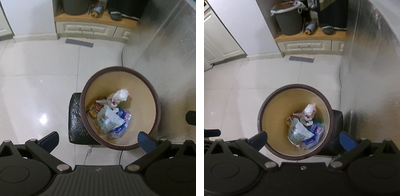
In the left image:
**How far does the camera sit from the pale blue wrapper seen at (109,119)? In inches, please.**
Somewhere near 18.1 in.

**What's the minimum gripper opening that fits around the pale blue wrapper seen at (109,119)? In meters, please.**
I'd estimate 0.095 m.

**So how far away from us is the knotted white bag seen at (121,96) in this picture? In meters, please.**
0.443 m, roughly.

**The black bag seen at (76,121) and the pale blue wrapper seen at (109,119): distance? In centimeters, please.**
18.6 cm or so.

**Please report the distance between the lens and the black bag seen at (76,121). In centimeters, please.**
About 56.8 cm from the camera.

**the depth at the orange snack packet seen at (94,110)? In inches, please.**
Its depth is about 19.9 in.

